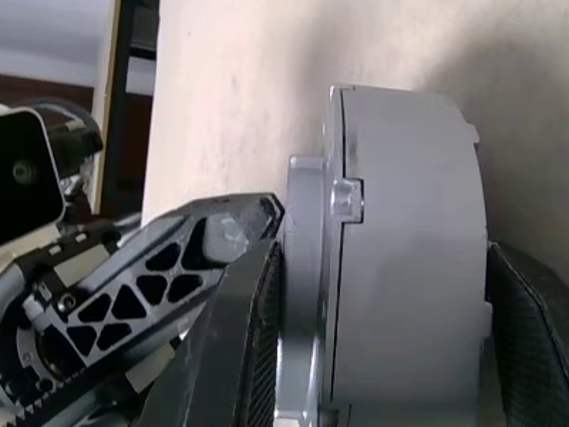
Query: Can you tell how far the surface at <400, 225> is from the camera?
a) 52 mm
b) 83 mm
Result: b)
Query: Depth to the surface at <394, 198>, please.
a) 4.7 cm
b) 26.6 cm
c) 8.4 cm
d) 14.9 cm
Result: c)
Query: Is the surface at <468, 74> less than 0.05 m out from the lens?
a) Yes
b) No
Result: b)
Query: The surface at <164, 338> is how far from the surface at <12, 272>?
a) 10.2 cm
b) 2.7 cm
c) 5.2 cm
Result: c)
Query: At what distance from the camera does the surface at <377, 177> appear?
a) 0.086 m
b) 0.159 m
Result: a)
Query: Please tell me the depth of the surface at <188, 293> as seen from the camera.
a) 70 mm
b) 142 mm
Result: b)
